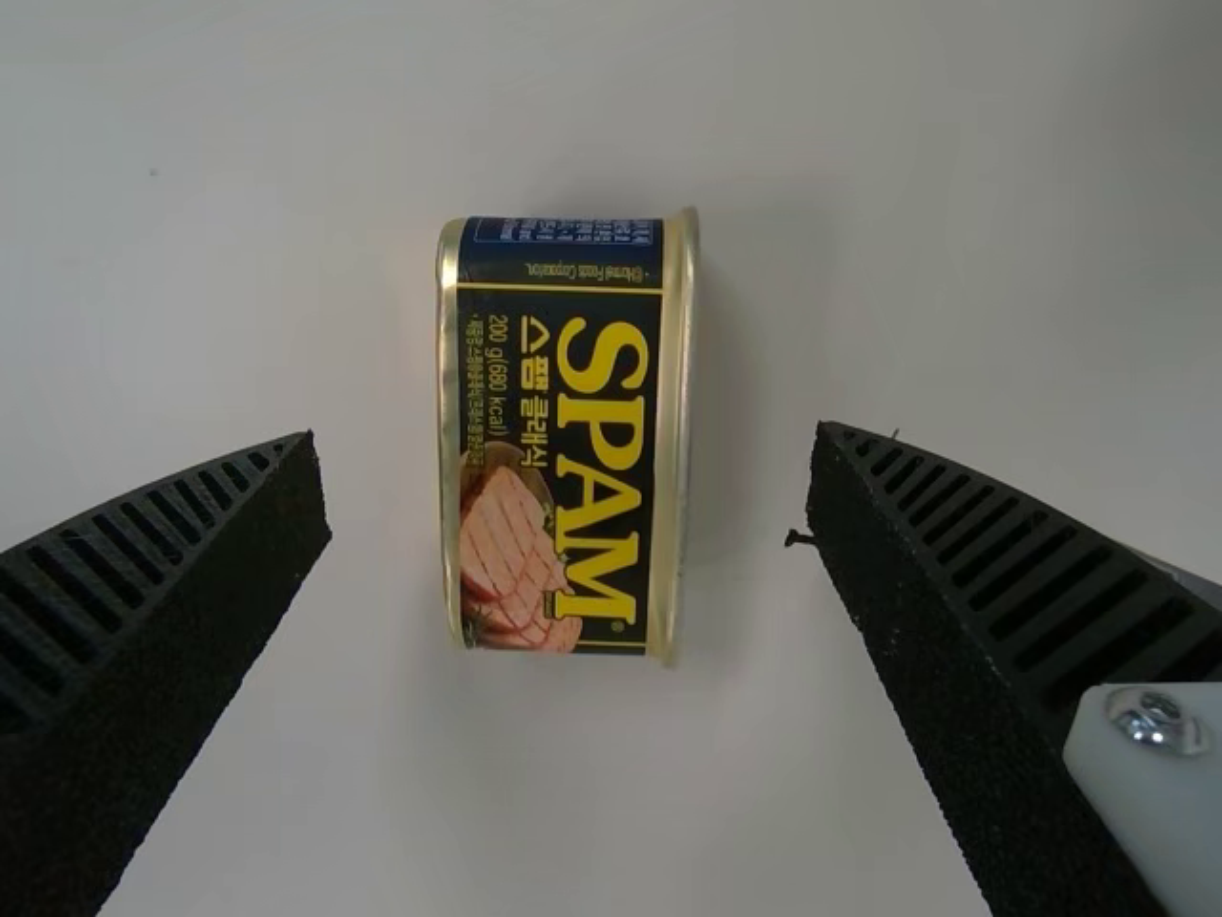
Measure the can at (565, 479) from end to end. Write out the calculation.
Physical span: about 9.1 cm
Opposite edges: (565, 220), (565, 652)
Apparent span = 652 - 220 = 432 px
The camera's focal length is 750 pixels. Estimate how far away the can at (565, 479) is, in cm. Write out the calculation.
Depth = focal length * physical span / apparent span = 750 * 9.1 / 432 = 15.8 cm
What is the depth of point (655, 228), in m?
0.151
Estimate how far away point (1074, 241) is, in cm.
19.8
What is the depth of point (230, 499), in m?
0.098
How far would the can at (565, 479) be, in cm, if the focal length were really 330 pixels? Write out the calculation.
Depth = focal length * physical span / apparent span = 330 * 9.1 / 432 = 7.0 cm
